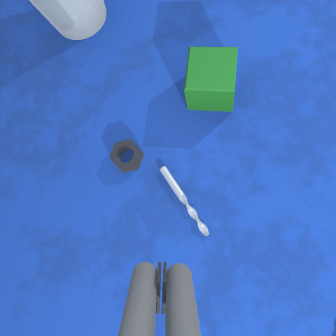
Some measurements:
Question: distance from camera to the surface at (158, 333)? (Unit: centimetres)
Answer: Maybe 26.3 cm.

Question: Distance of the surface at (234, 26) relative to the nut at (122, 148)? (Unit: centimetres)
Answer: 16.5 cm or so.

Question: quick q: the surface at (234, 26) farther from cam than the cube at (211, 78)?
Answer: yes

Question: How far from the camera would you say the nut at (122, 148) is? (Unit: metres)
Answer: Estimated at 0.300 m.

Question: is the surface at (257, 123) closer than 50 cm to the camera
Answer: yes

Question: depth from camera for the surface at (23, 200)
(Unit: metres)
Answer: The depth is 0.309 m.

